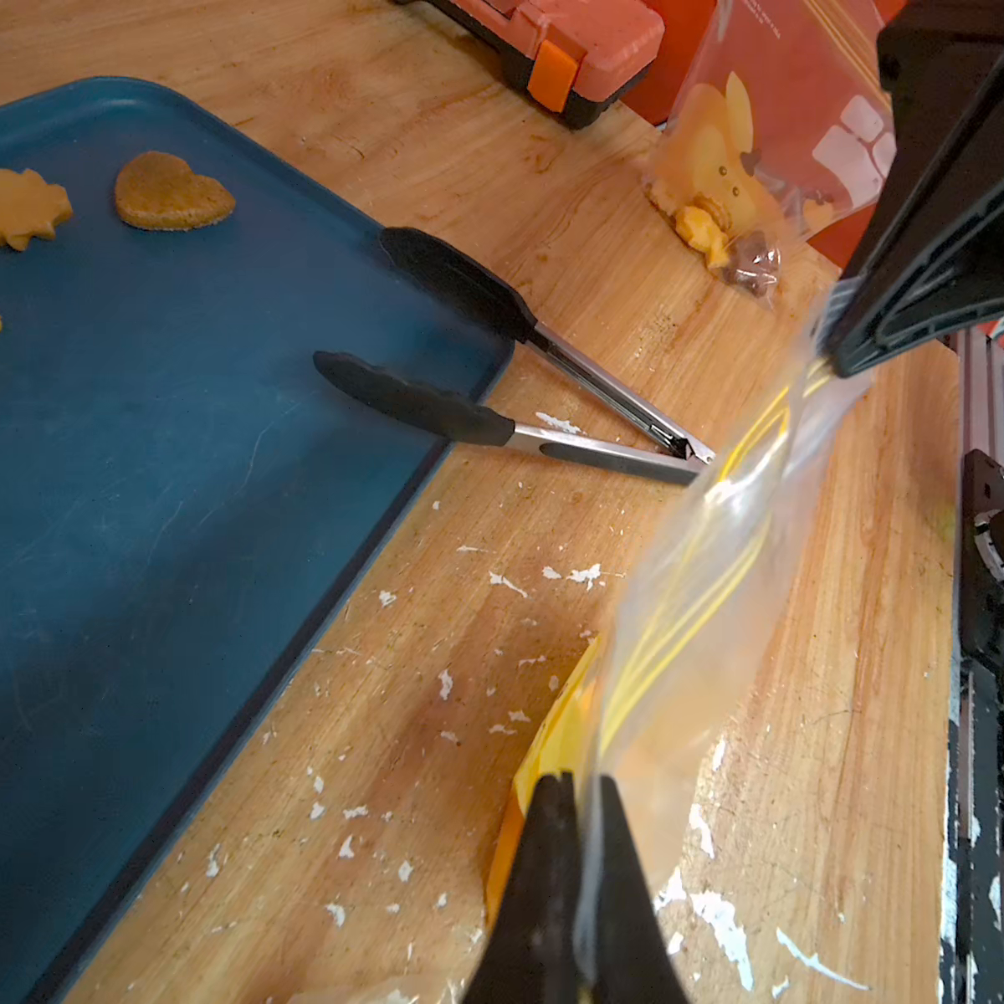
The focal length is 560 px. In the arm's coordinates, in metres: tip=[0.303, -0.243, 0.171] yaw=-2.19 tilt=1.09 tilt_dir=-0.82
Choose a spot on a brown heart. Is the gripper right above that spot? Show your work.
Brown heart: pixel (173, 193)
Where the gripper would land: (445, 847)
Error right in the image ~ -0.179 m
Error up in the image ~ 0.268 m
Image right, in the arm's axes = (cos(yaw), sin(yaw)) = (cos(-2.19), sin(-2.19)) = (-0.580, -0.814)
Image up, in the arm's axes = (-sin(yaw), cos(yaw)) = (0.814, -0.580)
Move = error right * image right + error up * image up = -0.179 * (-0.580, -0.814) + 0.268 * (0.814, -0.580) = (0.322, -0.010) m
New position = tip + move = (0.303, -0.243) + (0.322, -0.010) = (0.625, -0.253) m
Distance to move = sqrt(0.322**2 + (-0.010)**2) = 0.322 m
Lined up (within 0.02 m)? 0.322 >= 0.02, so no
